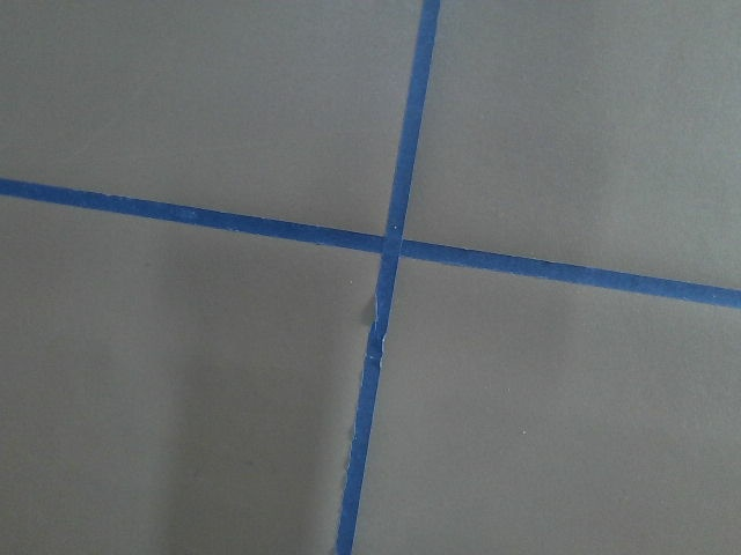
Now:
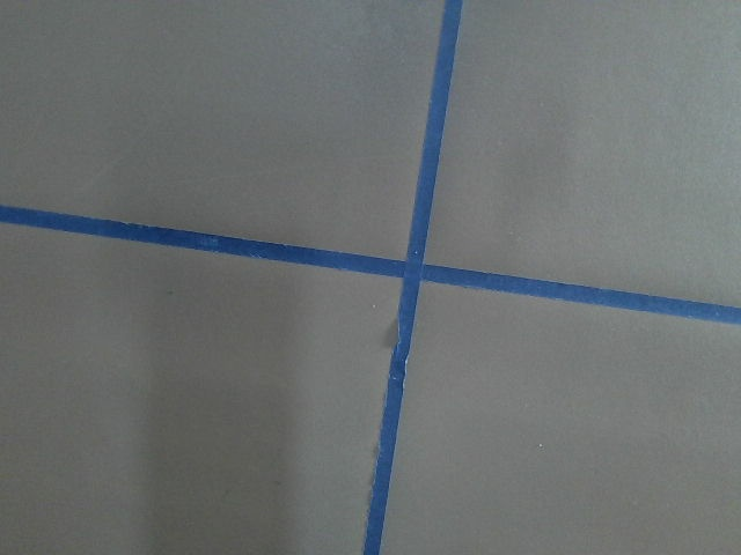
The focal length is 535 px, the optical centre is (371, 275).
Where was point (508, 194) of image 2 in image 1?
[491, 169]
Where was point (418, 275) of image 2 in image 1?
[397, 251]
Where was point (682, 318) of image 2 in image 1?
[676, 300]
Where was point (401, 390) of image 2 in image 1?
[378, 369]
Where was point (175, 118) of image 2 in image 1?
[158, 92]
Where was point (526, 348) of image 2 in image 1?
[509, 329]
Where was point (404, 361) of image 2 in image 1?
[381, 339]
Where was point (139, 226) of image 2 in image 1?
[120, 198]
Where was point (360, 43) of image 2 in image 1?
[341, 17]
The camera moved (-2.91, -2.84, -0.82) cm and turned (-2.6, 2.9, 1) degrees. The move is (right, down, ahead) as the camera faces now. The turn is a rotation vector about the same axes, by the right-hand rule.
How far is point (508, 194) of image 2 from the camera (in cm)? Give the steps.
Match in image 1: (491, 169)
Lens distortion: small
With the camera's turn undone = (491, 169) rotated by (2.6, -2.9, -1) degrees = (462, 143)
Parallax in y = 143 − 194 = -51 px
Pixels from centre = 143 − 275 = -132 px
Depth = (focal length × move down − pixels from centre × move ahead) / parallax = (535 × (-2.84) − (-132) × (-0.82)) / (-51) = (-1519.4 − 108.24) / (-51) = -1627.64 / (-51) = 31.9 cm
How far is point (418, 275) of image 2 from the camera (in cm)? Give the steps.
Match in image 1: (397, 251)
Lens distortion: small
With the camera's turn undone = (397, 251) rotated by (2.6, -2.9, -1) degrees = (369, 226)
Parallax in x = 369 − 418 = -49 px
Pixels from centre = 369 − 371 = -2 px
Depth = (focal length × move right − pixels from centre × move ahead) / parallax = (535 × (-2.91) − (-2) × (-0.82)) / (-49) = (-1556.85 − 1.64) / (-49) = -1558.49 / (-49) = 31.8 cm
